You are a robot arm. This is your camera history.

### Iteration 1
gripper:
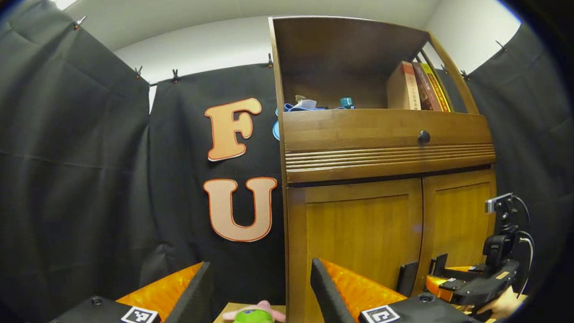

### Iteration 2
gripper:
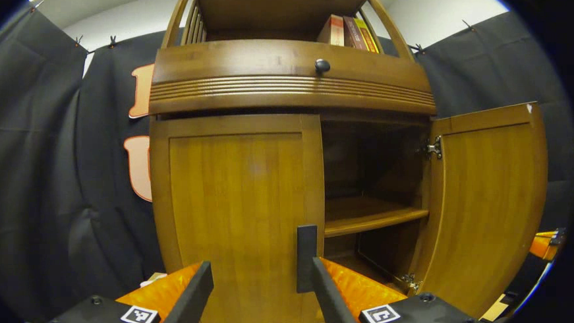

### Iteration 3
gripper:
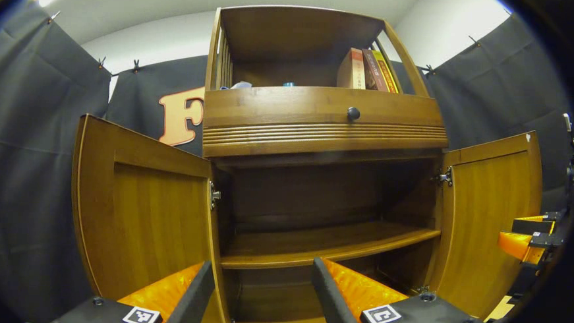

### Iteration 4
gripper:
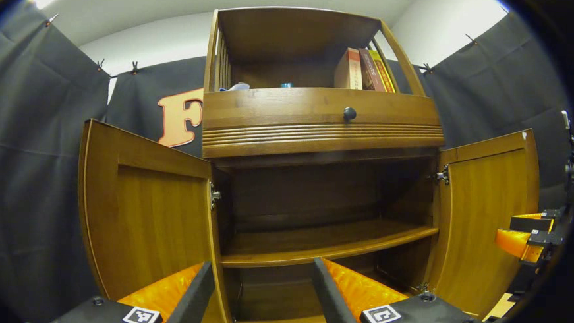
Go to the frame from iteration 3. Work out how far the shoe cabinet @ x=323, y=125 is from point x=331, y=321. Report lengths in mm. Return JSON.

{"result_mm": 357}

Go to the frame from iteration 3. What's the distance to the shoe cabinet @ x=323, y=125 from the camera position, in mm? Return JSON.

{"result_mm": 391}

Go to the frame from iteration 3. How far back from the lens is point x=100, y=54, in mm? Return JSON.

{"result_mm": 1058}

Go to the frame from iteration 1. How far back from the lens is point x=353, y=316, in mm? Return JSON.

{"result_mm": 69}

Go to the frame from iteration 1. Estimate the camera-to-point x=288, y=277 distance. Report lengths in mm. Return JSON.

{"result_mm": 354}

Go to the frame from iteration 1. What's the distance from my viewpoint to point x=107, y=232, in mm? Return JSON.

{"result_mm": 519}

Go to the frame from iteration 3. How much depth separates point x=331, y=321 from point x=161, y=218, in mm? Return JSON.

{"result_mm": 125}

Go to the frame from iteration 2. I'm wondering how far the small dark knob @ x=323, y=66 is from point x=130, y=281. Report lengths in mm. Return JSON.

{"result_mm": 1233}

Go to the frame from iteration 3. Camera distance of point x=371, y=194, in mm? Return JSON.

{"result_mm": 803}

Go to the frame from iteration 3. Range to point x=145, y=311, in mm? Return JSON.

{"result_mm": 57}

